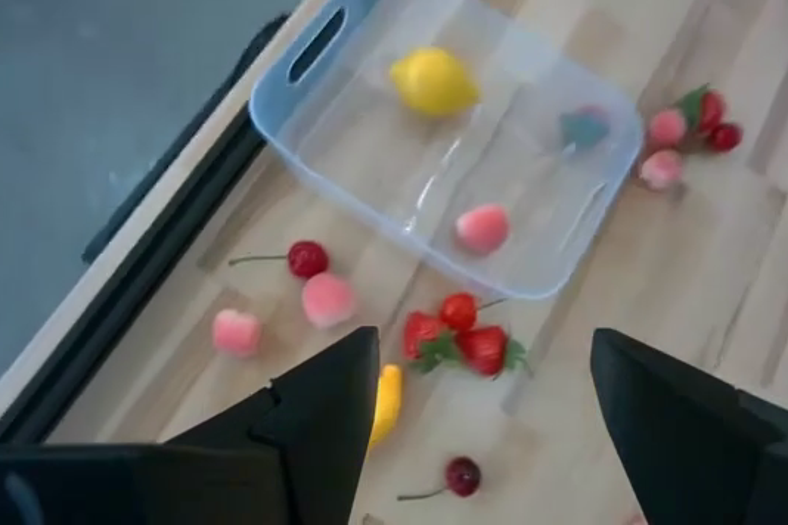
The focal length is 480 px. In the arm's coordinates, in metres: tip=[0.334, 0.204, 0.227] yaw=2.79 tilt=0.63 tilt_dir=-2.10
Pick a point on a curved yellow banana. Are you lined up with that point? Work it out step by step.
Curved yellow banana: at (391, 378)
Spot straight below the gripper: (418, 381)
Gap right in the image ≈ -0.018 m
Gap up in the image ≈ 0.002 m
Image right, in the arm's axes = (cos(yaw), sin(yaw)) = (cos(2.79), sin(2.79)) = (-0.939, 0.344)
Image up, in the arm's axes = (-sin(yaw), cos(yaw)) = (-0.344, -0.939)
Move = gap right × image right + gap up × image up = -0.018 × (-0.939, 0.344) + 0.002 × (-0.344, -0.939) = (0.016, -0.008) m
Goal = tip + move = (0.334, 0.204) + (0.016, -0.008) = (0.350, 0.196) m
Length of the move = √(0.016² + (-0.008)²) = 0.018 m
Lined up (within 0.02 m)? 0.018 < 0.02, so yes
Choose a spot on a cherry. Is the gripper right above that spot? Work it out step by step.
Cherry: at (464, 474)
Spot straight below the gripper: (418, 381)
Gap right in the image ≈ 0.028 m
Gap up in the image ≈ -0.055 m
Image right, in the arm's axes = (cos(yaw), sin(yaw)) = (cos(2.79), sin(2.79)) = (-0.939, 0.344)
Image up, in the arm's axes = (-sin(yaw), cos(yaw)) = (-0.344, -0.939)
Move = gap right × image right + gap up × image up = 0.028 × (-0.939, 0.344) + (-0.055) × (-0.344, -0.939) = (-0.007, 0.061) m
Goal = tip + move = (0.334, 0.204) + (-0.007, 0.061) = (0.327, 0.265) m
Length of the move = √((-0.007)² + 0.061²) = 0.061 m
Lined up (within 0.02 m)? 0.061 ≥ 0.02, so no
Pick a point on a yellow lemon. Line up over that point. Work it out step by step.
Yellow lemon: at (431, 77)
Spot straight below the gripper: (418, 381)
Gap right in the image ≈ 0.002 m
Gap up in the image ≈ 0.190 m
Image right, in the arm's axes = (cos(yaw), sin(yaw)) = (cos(2.79), sin(2.79)) = (-0.939, 0.344)
Image up, in the arm's axes = (-sin(yaw), cos(yaw)) = (-0.344, -0.939)
Move = gap right × image right + gap up × image up = 0.002 × (-0.939, 0.344) + 0.190 × (-0.344, -0.939) = (-0.067, -0.178) m
Goal = tip + move = (0.334, 0.204) + (-0.067, -0.178) = (0.267, 0.026) m
Length of the move = √((-0.067)² + (-0.178)²) = 0.190 m
Lined up before the move (within 0.02 m)? 0.190 ≥ 0.02, so no
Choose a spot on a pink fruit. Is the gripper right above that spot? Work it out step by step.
Pink fruit: at (329, 304)
Spot straight below the gripper: (418, 381)
Gap right in the image ≈ -0.057 m
Gap up in the image ≈ 0.044 m
Image right, in the arm's axes = (cos(yaw), sin(yaw)) = (cos(2.79), sin(2.79)) = (-0.939, 0.344)
Image up, in the arm's axes = (-sin(yaw), cos(yaw)) = (-0.344, -0.939)
Move = gap right × image right + gap up × image up = -0.057 × (-0.939, 0.344) + 0.044 × (-0.344, -0.939) = (0.038, -0.061) m
Goal = tip + move = (0.334, 0.204) + (0.038, -0.061) = (0.372, 0.143) m
Length of the move = √(0.038² + (-0.061)²) = 0.072 m
Lined up (within 0.02 m)? 0.072 ≥ 0.02, so no
